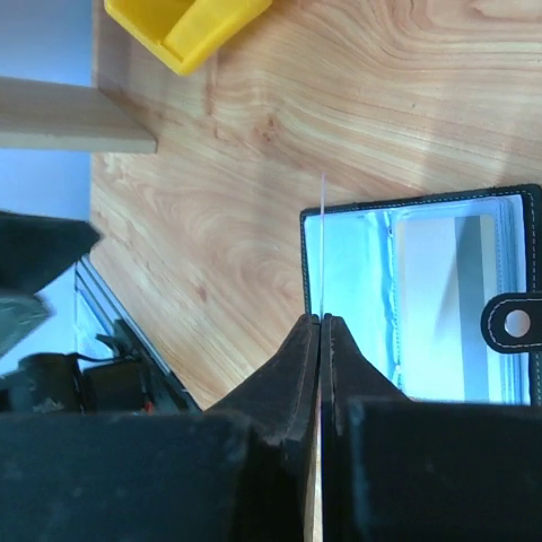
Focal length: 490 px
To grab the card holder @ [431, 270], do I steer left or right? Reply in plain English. Right, judging by the image.
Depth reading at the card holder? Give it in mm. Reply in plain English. 227 mm or so.
